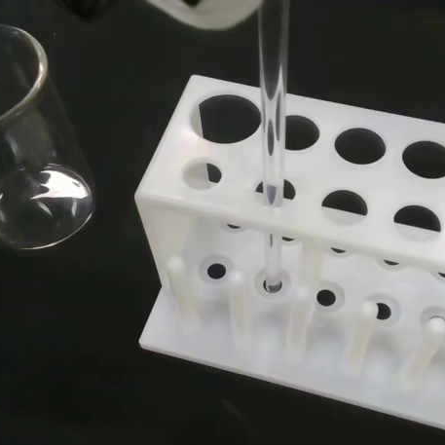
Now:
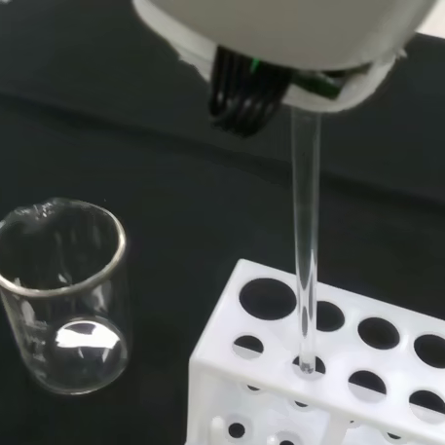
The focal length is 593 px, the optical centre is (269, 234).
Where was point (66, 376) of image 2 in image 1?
[21, 229]
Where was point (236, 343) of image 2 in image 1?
[188, 173]
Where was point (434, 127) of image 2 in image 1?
out of view
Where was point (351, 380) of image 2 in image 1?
[325, 203]
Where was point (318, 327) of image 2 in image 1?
[288, 146]
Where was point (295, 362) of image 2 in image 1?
[258, 189]
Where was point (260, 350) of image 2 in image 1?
[218, 178]
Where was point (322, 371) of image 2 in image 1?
[291, 196]
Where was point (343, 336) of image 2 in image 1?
[317, 154]
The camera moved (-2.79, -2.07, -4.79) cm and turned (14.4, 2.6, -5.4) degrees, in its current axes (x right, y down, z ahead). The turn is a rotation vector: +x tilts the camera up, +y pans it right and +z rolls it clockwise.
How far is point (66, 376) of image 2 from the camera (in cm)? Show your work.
In image 1: (21, 229)
Lens distortion: small
Without the rotation = (21, 229) rotated by (-14.4, -2.6, 5.4) degrees = (-24, 356)
Disparity in x = -24 - 66 = -90 px
Pixels from centre = -24 - 269 = -293 px
Depth = (focal length · move right - pixels from centre · move ahead) / disparity = (593 · (-2.79) - (-293) · (-4.79)) / (-90) = (-1654.47 - 1403.47) / (-90) = -3057.94 / (-90) = 34.0 cm
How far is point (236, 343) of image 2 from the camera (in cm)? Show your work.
In image 1: (188, 173)
Lens distortion: small
Without the rotation = (188, 173) rotated by (-14.4, -2.6, 5.4) degrees = (159, 314)
Disparity in x = 159 - 236 = -77 px
Pixels from centre = 159 - 269 = -110 px
Depth = (focal length · move right - pixels from centre · move ahead) / disparity = (593 · (-2.79) - (-110) · (-4.79)) / (-77) = (-1654.47 - 526.9) / (-77) = -2181.37 / (-77) = 28.3 cm
